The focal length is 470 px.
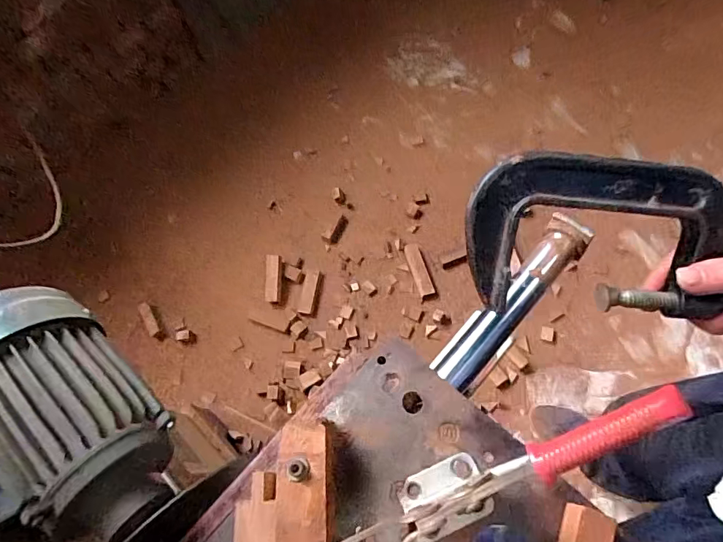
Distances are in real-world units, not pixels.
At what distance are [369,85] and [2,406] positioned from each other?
1593 mm

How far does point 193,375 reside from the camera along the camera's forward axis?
1.309m

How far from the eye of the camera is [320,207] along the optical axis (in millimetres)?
1470

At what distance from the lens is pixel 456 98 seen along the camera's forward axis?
5.552 feet

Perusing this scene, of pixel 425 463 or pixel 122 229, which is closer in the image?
pixel 425 463

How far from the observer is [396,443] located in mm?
406

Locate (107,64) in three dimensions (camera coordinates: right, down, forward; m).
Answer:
(-0.821, -0.667, 1.505)

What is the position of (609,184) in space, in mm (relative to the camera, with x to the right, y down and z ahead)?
(169, -59, 318)

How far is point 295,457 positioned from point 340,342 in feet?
3.080

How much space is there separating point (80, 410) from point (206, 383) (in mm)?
865

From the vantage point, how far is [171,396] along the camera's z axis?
1.264m

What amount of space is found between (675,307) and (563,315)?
99.2 centimetres

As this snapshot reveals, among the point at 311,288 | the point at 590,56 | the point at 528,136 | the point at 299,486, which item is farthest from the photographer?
the point at 590,56

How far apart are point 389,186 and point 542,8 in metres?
1.068

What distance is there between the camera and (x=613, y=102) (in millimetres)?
1617

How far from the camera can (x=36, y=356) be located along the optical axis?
48.8 cm

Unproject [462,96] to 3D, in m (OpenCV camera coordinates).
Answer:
(0.367, -0.635, 1.690)

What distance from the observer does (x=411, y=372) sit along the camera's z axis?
42.4cm

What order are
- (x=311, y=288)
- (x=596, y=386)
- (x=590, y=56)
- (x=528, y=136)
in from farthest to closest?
1. (x=590, y=56)
2. (x=528, y=136)
3. (x=311, y=288)
4. (x=596, y=386)

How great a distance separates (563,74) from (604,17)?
0.234 m

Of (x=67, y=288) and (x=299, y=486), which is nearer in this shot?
(x=299, y=486)

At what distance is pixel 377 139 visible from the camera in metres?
1.644
